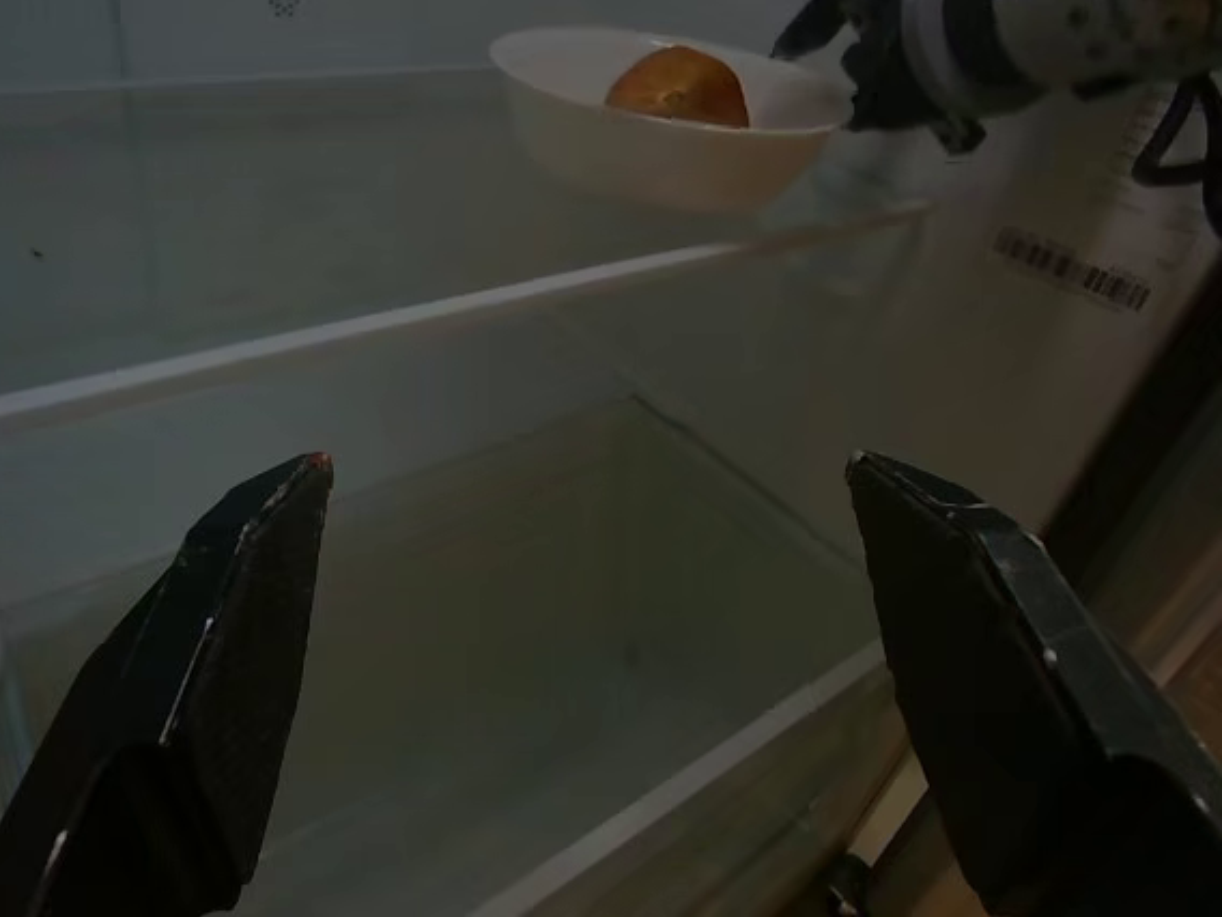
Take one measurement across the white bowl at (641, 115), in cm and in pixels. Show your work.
Actual size ≈ 13.1 cm
Endpoints: (509, 92), (820, 148)
Size in pixels = √((820 − 509)² + (148 − 92)²) = 316 px
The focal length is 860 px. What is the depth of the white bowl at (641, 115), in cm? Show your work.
Distance from the camera = focal length × actual size ÷ size in pixels = 860 × 13.1 ÷ 316 = 35.7 cm
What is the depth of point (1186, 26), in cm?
24.1
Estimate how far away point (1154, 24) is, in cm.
24.4
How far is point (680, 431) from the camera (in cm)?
61.1
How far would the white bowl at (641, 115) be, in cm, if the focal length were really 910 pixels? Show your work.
Distance from the camera = focal length × actual size ÷ size in pixels = 910 × 13.1 ÷ 316 = 37.7 cm
